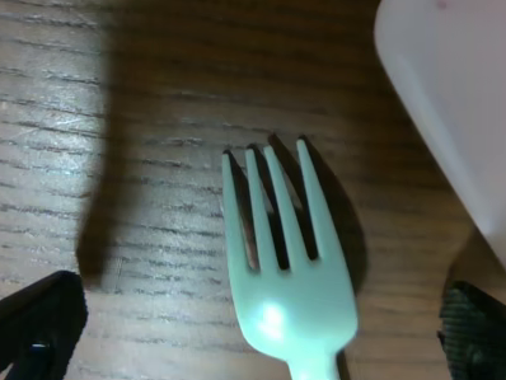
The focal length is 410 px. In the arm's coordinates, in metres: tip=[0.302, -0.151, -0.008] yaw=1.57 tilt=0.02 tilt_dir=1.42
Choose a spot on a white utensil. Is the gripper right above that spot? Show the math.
White utensil: pixel (454, 43)
Spot straight below the gripper: (258, 309)
Offset right in the image: about 0.034 m
Offset up in the image: about 0.060 m
Image right, in the arm's axes = (cos(yaw), sin(yaw)) = (cos(1.57), sin(1.57)) = (0.001, 1.000)
Image up, in the arm's axes = (-sin(yaw), cos(yaw)) = (-1.000, 0.001)
Move = offset right * image right + offset up * image up = 0.034 * (0.001, 1.000) + 0.060 * (-1.000, 0.001) = (-0.060, 0.034) m
New position = tip + move = (0.302, -0.151) + (-0.060, 0.034) = (0.242, -0.117) m
Length of the move = sqrt((-0.060)^2 + 0.034^2) = 0.069 m
Lined up (within 0.02 m)? 0.069 >= 0.02, so no
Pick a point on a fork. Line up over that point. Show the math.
Fork: pixel (295, 305)
Spot straight below the gripper: (258, 309)
Offset right in the image: about 0.007 m
Offset up in the image: about 0.009 m
Image right, in the arm's axes = (cos(yaw), sin(yaw)) = (cos(1.57), sin(1.57)) = (0.001, 1.000)
Image up, in the arm's axes = (-sin(yaw), cos(yaw)) = (-1.000, 0.001)
Move = offset right * image right + offset up * image up = 0.007 * (0.001, 1.000) + 0.009 * (-1.000, 0.001) = (-0.009, 0.007) m
New position = tip + move = (0.302, -0.151) + (-0.009, 0.007) = (0.293, -0.144) m
Length of the move = sqrt((-0.009)^2 + 0.007^2) = 0.011 m
Lined up already (within 0.02 m)? 0.011 < 0.02, so yes
